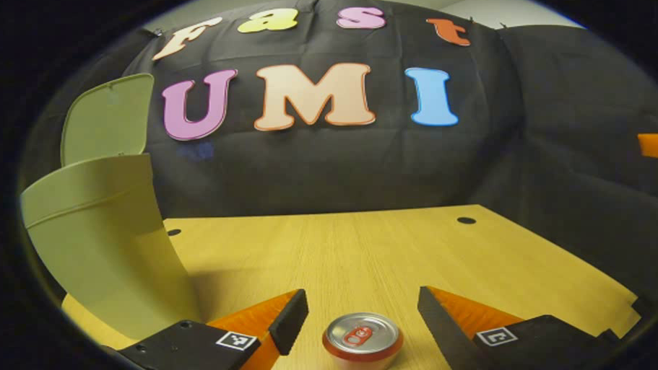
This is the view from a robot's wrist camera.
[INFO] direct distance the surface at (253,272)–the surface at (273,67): 66.4 cm
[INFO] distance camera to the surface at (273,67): 63.2 cm
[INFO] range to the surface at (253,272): 42.7 cm
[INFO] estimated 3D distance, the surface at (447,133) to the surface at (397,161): 20.4 cm
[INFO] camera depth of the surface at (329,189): 71.1 cm
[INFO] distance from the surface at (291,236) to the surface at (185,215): 47.4 cm
